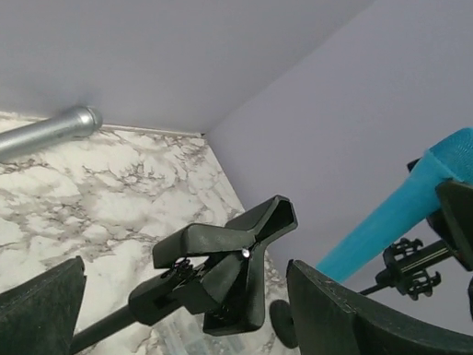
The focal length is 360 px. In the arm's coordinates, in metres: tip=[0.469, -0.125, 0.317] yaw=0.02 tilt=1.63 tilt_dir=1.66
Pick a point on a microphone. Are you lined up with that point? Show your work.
Microphone: at (460, 158)
Going straight down, the gripper lands at: (184, 268)
Error right in the picture ≈ 0.173 m
Error up in the picture ≈ 0.138 m
Picture right, in the arm's axes = (cos(yaw), sin(yaw)) = (cos(0.02), sin(0.02)) = (1.000, 0.020)
Picture up, in the arm's axes = (-sin(yaw), cos(yaw)) = (-0.020, 1.000)
Move = error right × picture right + error up × picture up = 0.173 × (1.000, 0.020) + 0.138 × (-0.020, 1.000) = (0.170, 0.141) m
Target = tip + move = (0.469, -0.125) + (0.170, 0.141) = (0.639, 0.016) m
Distance to move = √(0.170² + 0.141²) = 0.221 m
Lined up (within 0.02 m)? 0.221 ≥ 0.02, so no
